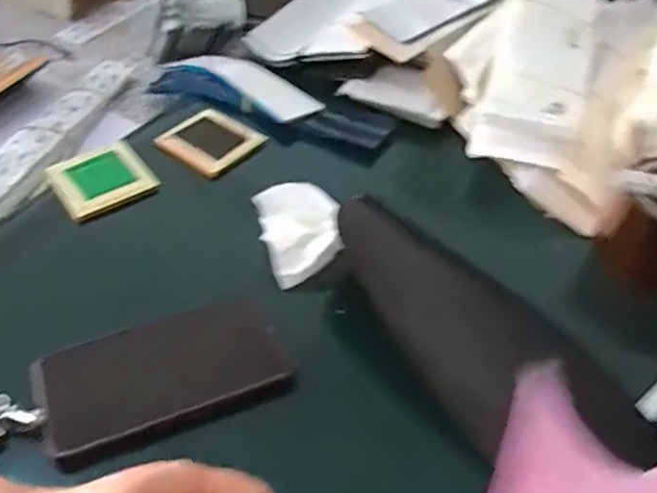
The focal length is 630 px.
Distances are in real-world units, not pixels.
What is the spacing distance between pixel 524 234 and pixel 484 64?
0.549 feet

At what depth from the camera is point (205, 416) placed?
422 millimetres

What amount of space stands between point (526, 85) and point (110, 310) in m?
0.431

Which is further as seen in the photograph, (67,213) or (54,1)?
(54,1)

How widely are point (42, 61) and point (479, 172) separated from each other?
1.675 feet

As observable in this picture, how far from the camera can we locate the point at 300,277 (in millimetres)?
503

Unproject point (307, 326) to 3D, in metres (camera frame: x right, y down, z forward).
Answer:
(-0.021, 0.061, 0.520)

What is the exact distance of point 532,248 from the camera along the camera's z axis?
609 mm

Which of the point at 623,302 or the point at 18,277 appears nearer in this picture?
the point at 18,277

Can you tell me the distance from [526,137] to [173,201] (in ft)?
1.039

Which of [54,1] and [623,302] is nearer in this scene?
[623,302]

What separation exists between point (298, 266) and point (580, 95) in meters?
0.311

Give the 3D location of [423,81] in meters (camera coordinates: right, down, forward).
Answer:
(0.093, -0.170, 0.649)

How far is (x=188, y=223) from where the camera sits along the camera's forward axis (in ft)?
1.848

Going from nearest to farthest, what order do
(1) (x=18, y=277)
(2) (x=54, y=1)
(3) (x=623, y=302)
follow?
(1) (x=18, y=277)
(3) (x=623, y=302)
(2) (x=54, y=1)

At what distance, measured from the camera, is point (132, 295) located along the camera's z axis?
21.44 inches

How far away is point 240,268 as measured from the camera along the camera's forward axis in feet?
1.905

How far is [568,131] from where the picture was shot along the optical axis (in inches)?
22.95

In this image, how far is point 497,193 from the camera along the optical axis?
2.039 feet

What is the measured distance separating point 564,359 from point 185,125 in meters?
0.385

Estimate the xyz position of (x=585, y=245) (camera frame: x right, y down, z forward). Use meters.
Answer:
(0.210, -0.007, 0.590)

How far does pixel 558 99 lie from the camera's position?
0.604m

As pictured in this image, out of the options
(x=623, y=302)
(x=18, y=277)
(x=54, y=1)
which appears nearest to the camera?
(x=18, y=277)
